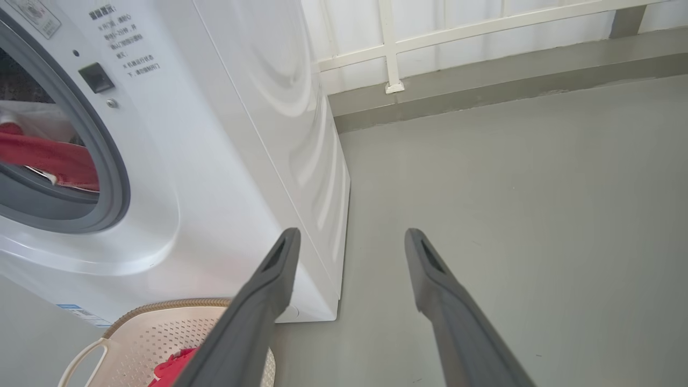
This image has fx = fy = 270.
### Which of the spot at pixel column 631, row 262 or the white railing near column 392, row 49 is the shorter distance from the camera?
That's the spot at pixel column 631, row 262.

